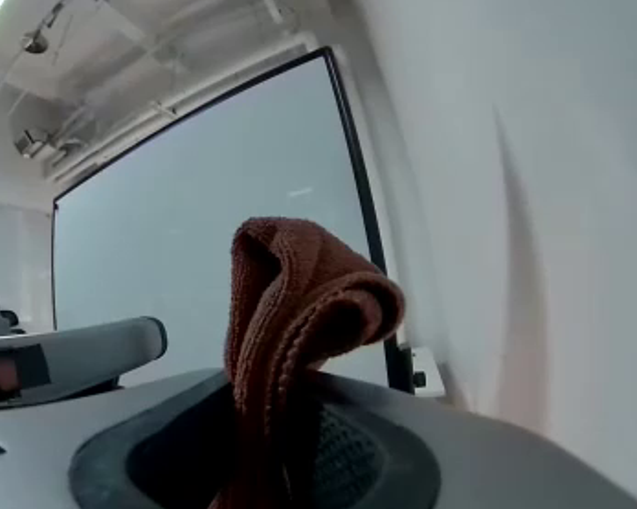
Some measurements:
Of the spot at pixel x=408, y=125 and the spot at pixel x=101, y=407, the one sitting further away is the spot at pixel x=408, y=125.
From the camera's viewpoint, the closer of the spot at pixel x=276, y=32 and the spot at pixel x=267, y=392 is the spot at pixel x=267, y=392.
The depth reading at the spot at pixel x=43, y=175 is 2.31 metres.
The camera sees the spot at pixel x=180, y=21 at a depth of 1.81 metres.
